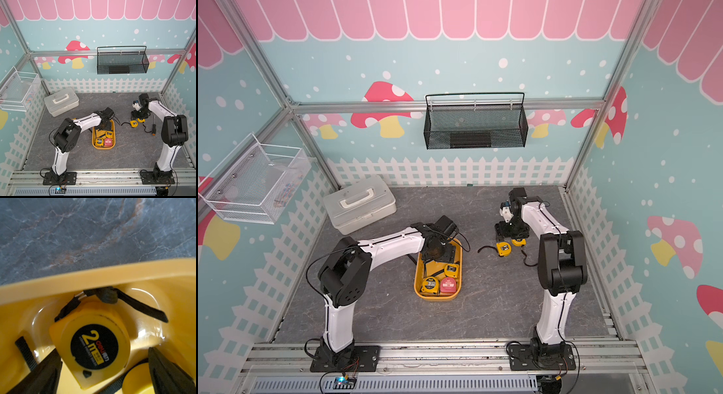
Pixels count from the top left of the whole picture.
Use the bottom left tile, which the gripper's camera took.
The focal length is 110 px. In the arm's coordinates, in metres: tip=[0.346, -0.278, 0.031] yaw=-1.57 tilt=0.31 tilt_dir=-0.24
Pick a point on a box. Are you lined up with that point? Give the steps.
Box: at (63, 283)
Spot straight below the gripper: (103, 354)
Gap right in the picture ≈ -0.017 m
Gap up in the picture ≈ 0.062 m
Picture right, in the arm's axes = (cos(yaw), sin(yaw)) = (cos(-1.57), sin(-1.57)) = (0.001, -1.000)
Picture up, in the arm's axes = (-sin(yaw), cos(yaw)) = (1.000, 0.001)
Move = gap right · picture right + gap up · picture up = -0.017 · (0.001, -1.000) + 0.062 · (1.000, 0.001) = (0.062, 0.017) m
Goal = tip + move = (0.346, -0.278) + (0.062, 0.017) = (0.408, -0.261) m
Distance to move = √(0.062² + 0.017²) = 0.064 m
Lined up (within 0.02 m)? 0.064 ≥ 0.02, so no
